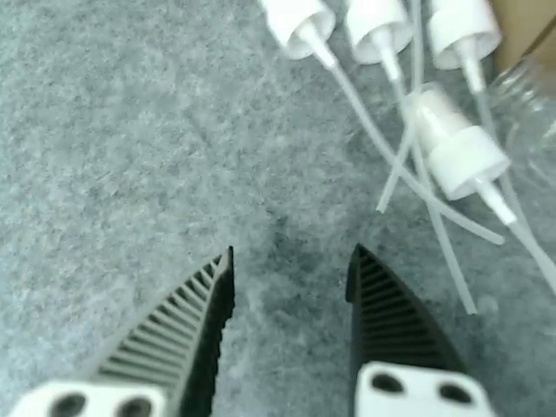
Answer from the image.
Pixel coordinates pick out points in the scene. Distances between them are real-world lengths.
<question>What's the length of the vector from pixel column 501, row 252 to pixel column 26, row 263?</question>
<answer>about 0.190 m</answer>
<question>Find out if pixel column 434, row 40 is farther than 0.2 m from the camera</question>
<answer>no</answer>
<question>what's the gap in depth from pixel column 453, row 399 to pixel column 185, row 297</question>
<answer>about 0.032 m</answer>
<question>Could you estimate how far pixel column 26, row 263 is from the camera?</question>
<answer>about 0.167 m</answer>
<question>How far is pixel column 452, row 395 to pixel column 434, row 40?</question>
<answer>about 0.130 m</answer>
